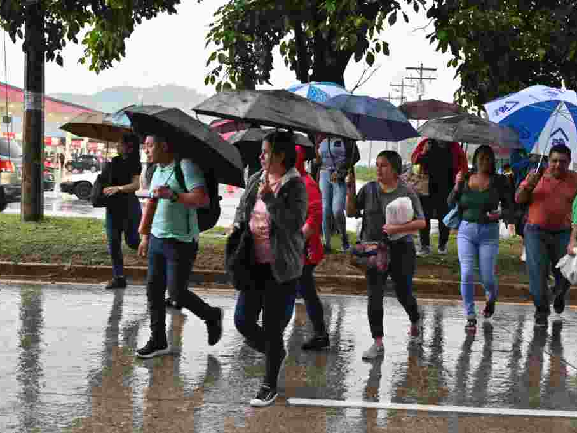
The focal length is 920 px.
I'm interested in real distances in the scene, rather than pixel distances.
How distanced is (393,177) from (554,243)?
7.78ft

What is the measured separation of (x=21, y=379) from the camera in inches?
234

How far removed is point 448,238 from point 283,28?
13.4 ft

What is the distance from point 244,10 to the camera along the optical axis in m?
12.9

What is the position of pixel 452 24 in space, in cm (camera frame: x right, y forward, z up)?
(229, 1282, 268)

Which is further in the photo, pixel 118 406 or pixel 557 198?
pixel 557 198

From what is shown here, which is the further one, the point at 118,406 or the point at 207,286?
the point at 207,286

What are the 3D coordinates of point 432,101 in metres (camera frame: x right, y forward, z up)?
(2.18, 13.87, 1.74)

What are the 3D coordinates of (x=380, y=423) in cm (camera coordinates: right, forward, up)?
(53, 530, -119)

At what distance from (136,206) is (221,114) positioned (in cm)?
444

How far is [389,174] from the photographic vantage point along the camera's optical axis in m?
7.10

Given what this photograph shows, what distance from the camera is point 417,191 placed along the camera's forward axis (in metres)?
13.0

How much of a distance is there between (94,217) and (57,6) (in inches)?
226

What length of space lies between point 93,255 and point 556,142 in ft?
19.1

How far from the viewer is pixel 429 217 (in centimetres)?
1296

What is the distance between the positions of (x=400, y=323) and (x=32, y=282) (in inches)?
168

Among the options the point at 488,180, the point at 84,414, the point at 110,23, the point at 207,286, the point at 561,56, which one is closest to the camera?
the point at 84,414

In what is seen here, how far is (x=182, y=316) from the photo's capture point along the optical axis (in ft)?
27.8

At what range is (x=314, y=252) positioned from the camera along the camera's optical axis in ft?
23.3

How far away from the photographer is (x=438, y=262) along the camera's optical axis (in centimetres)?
1230

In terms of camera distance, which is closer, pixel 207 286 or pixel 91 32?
pixel 207 286

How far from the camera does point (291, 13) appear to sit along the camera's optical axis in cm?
1211

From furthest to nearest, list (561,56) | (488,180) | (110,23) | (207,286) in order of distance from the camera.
(561,56)
(110,23)
(207,286)
(488,180)
